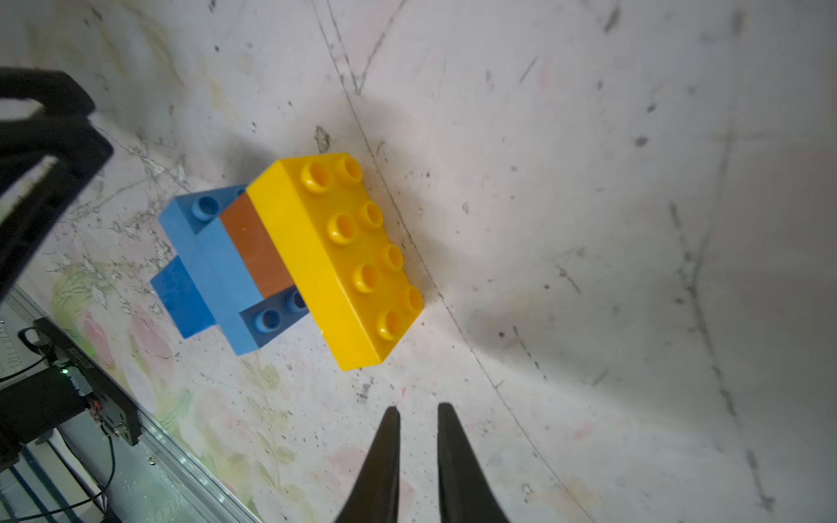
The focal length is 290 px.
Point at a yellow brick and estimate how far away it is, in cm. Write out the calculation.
Location: (321, 216)
Edge pixels: (292, 158), (391, 349)
Size in pixels = sqrt((391 - 292)^2 + (349 - 158)^2) = 215 px
Physical size: about 6.3 cm
Depth = focal length * physical size / size in pixels = 290 * 6.3 / 215 = 8.5 cm
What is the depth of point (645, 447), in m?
0.096
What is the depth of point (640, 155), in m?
0.073
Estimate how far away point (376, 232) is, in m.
0.105
